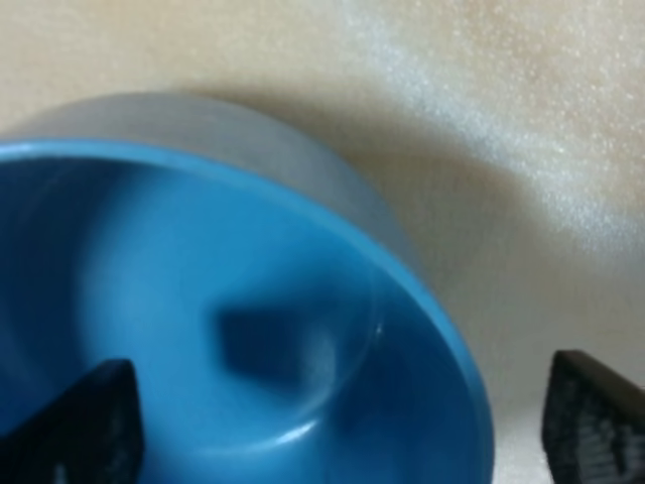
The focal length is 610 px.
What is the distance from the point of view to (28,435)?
0.291ft

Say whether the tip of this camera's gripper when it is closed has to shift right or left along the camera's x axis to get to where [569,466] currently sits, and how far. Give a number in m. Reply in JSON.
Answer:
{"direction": "right", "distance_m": 0.041}

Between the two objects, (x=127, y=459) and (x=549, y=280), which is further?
(x=549, y=280)

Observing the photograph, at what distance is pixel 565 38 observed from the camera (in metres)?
0.125

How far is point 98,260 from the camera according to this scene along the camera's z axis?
143mm

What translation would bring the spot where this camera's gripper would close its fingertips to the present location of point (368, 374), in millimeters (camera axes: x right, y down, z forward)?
(8, 3, 31)

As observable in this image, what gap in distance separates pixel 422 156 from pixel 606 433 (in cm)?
6.6

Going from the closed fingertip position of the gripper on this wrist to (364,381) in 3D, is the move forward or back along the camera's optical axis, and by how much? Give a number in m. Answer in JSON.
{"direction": "forward", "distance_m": 0.032}

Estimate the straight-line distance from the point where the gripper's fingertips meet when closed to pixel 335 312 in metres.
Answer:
0.032

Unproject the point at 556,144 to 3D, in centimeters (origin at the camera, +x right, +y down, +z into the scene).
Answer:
(5.1, -2.1, 13.5)

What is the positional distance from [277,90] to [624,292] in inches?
3.82

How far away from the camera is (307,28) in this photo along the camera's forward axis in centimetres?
12.3

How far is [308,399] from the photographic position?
0.523 ft

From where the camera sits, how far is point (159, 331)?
0.152 m

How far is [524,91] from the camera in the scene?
5.09 inches

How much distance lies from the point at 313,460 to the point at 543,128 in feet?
0.310

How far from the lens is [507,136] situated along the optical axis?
134 mm

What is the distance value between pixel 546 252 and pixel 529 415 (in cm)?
5.0

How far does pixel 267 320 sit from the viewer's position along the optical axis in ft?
0.495

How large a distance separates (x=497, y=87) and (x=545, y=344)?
6.8 cm

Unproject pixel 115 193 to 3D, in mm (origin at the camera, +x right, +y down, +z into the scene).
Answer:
(-46, -11, 134)

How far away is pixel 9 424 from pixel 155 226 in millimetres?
58

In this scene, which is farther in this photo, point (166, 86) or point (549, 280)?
point (549, 280)

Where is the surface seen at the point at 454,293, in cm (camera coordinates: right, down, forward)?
(3.2, 1.3, 15.1)
